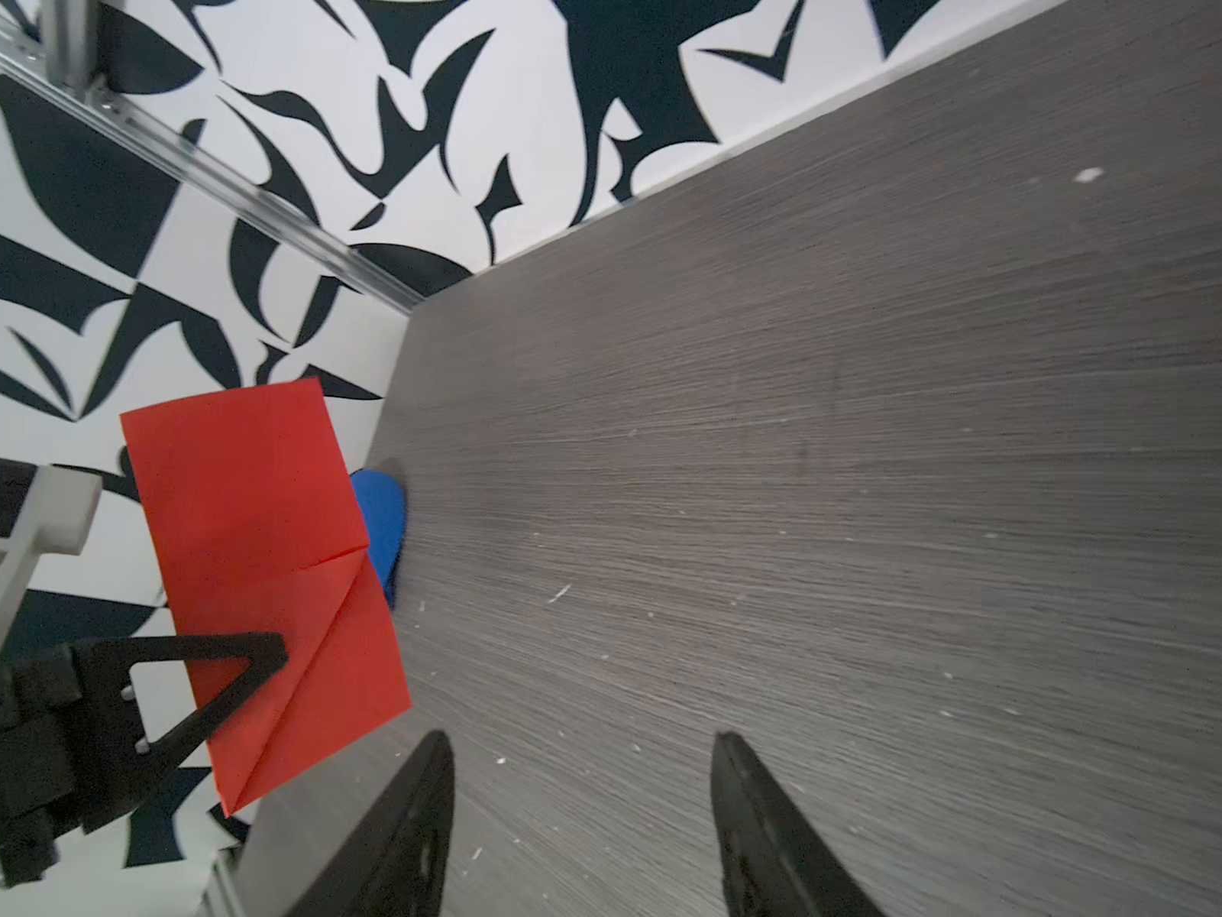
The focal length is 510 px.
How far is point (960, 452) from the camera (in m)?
0.23
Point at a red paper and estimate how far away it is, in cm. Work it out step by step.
Position in the image: (255, 523)
Opposite edges: (221, 392), (320, 761)
Size in pixels = √((320 - 221)² + (761 - 392)²) = 382 px
Actual size ≈ 19.2 cm
Distance from the camera = focal length × actual size / size in pixels = 510 × 19.2 / 382 = 25.6 cm
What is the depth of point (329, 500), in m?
0.29
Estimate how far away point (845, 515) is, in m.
0.26
